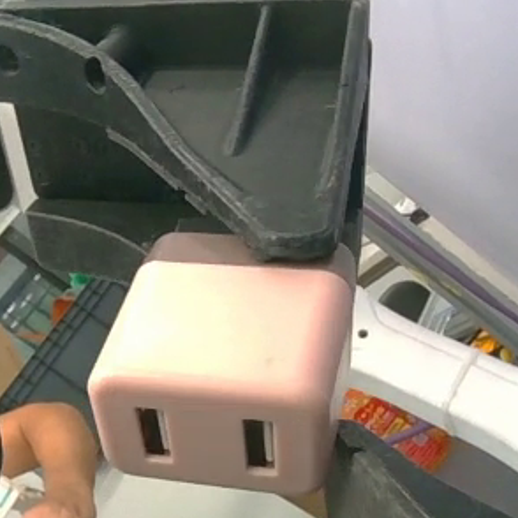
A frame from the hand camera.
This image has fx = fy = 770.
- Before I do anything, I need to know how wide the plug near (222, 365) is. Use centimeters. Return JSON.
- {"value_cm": 4.0}
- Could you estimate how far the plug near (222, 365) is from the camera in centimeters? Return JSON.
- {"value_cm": 12.1}
